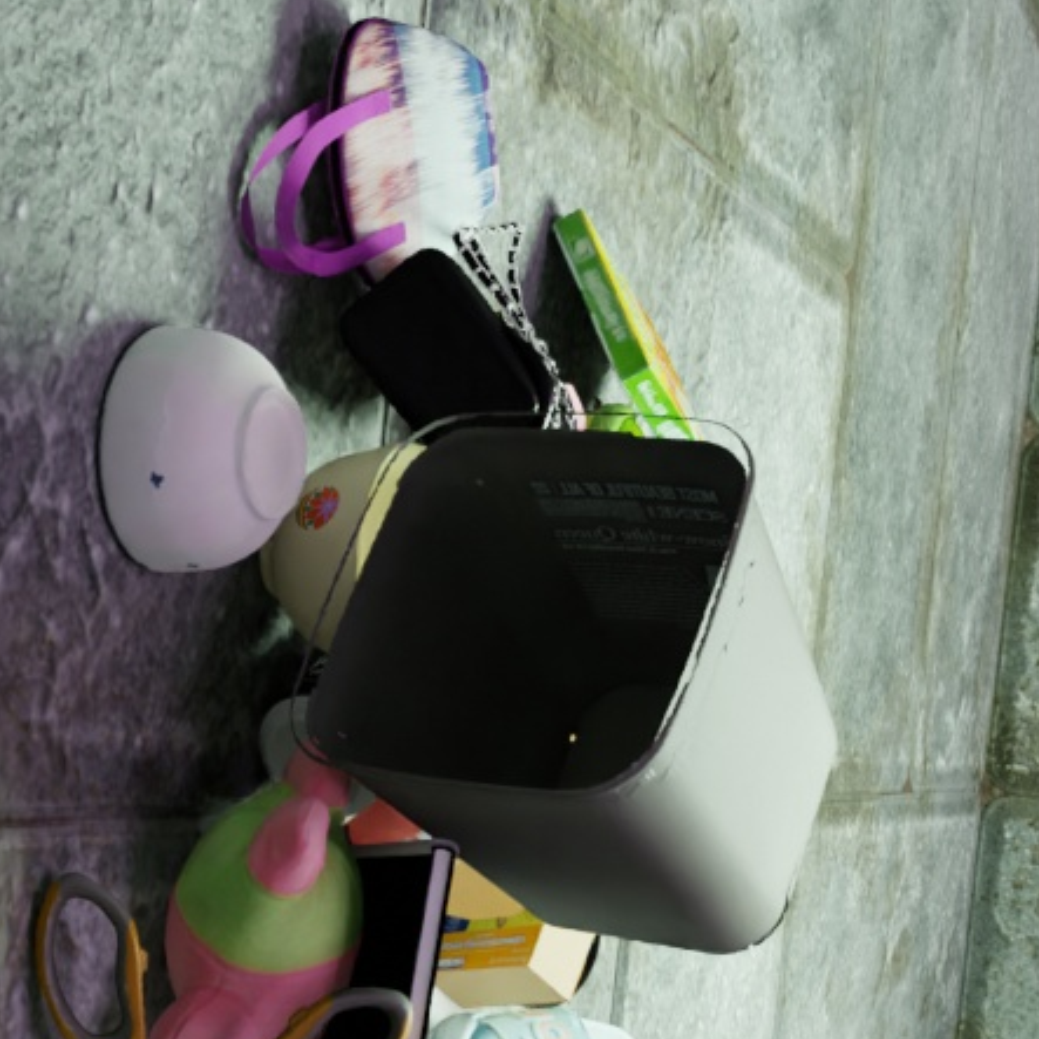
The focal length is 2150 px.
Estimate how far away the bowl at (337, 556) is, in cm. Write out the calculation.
Edge pixels: (414, 439), (313, 648)
Actual size ≈ 11.9 cm
Size in the image = √((414 - 313)² + (648 - 439)²) = 232 px
Distance from the camera = focal length · actual size / size in the image = 2150 · 11.9 / 232 = 110.3 cm
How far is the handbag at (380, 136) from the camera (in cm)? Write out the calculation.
Edge pixels: (237, 194), (497, 194)
Actual size ≈ 13.3 cm
Size in the image = 497 - 237 = 260 px
Distance from the camera = focal length · actual size / size in the image = 2150 · 13.3 / 260 = 110.0 cm
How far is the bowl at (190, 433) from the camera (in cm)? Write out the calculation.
Edge pixels: (202, 326), (202, 572)
Actual size ≈ 11.3 cm
Size in the image = 572 - 326 = 246 px
Distance from the camera = focal length · actual size / size in the image = 2150 · 11.3 / 246 = 98.8 cm
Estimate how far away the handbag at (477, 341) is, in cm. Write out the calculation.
Edge pixels: (341, 317), (586, 425)
Actual size ≈ 14.0 cm
Size in the image = √((586 - 341)² + (425 - 317)²) = 268 px
Distance from the camera = focal length · actual size / size in the image = 2150 · 14.0 / 268 = 112.3 cm
